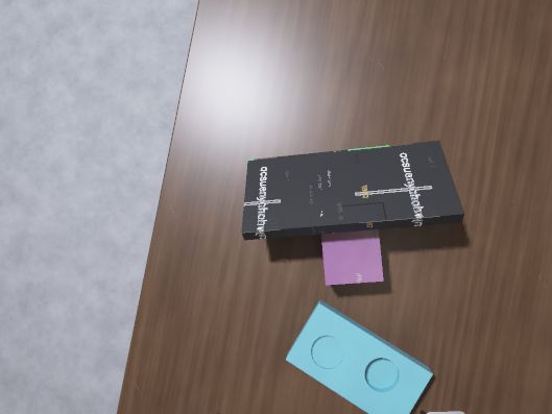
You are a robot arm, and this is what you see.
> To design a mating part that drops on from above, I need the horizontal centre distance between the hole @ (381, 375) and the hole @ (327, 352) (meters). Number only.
0.046
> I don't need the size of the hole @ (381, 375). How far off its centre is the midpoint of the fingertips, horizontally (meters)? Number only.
0.063
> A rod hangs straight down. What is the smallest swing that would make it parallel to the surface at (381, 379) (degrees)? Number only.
90
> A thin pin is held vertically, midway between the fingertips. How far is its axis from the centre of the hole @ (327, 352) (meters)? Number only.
0.031
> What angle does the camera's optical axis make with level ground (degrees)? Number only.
81
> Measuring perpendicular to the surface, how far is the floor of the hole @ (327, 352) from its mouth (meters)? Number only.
0.003
